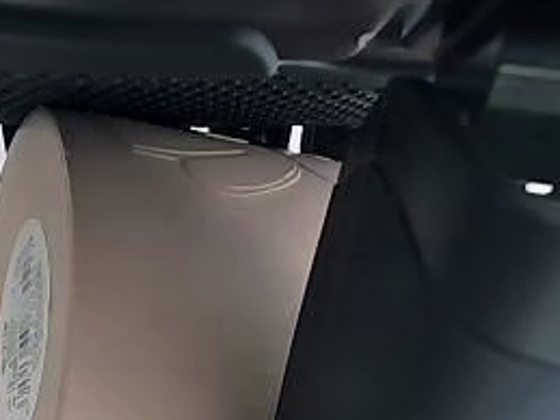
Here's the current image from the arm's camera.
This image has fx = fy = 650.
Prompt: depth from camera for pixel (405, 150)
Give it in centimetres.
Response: 6.5

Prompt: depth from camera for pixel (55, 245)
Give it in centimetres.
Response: 8.6

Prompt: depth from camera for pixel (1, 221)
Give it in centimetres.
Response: 10.7

